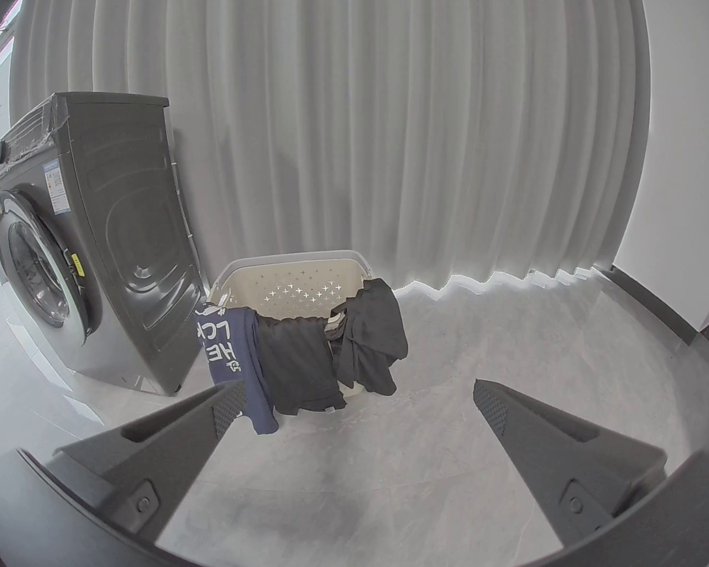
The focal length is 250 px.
Q1. Pixel 558,347 or pixel 476,56: which one is farther away from the camera?
A1. Pixel 558,347.

Q2. Pixel 445,335 or pixel 287,275: which one is farther away from the camera?
A2. Pixel 445,335.

Q3. Pixel 563,272 or pixel 395,174: which one is farther away from the camera?
A3. Pixel 563,272.

Q4. What's the distance to the basket at 297,282 from the camera position?
A4. About 0.731 m.

Q5. Roughly how far is pixel 445,335 from pixel 508,354 in the actual scene?
A5. About 0.242 m.

Q6. In three-dimensional space, how far apart are the basket at 297,282 and pixel 287,275?
A6. About 0.038 m.

Q7. Please give distance of pixel 395,174 from pixel 563,272.
A7. About 1.197 m.

Q8. What's the camera's distance to pixel 508,354?
A8. About 0.802 m.

